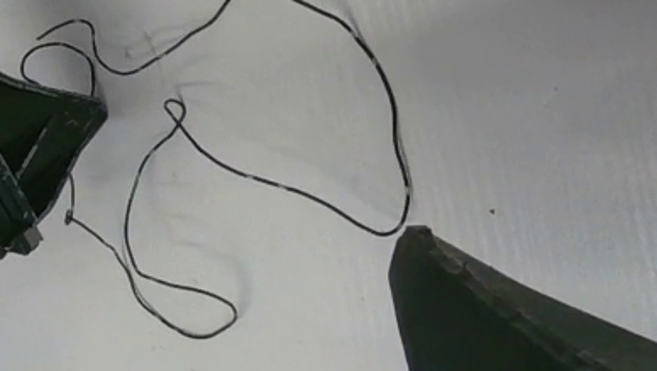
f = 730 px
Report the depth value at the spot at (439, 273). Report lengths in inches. approx. 4.9 inches
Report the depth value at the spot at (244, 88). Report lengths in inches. approx. 11.6 inches
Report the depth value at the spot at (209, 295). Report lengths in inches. approx. 13.6 inches
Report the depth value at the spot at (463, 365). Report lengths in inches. approx. 4.6 inches
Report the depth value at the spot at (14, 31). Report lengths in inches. approx. 14.2 inches
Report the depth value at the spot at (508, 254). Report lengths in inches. approx. 10.3 inches
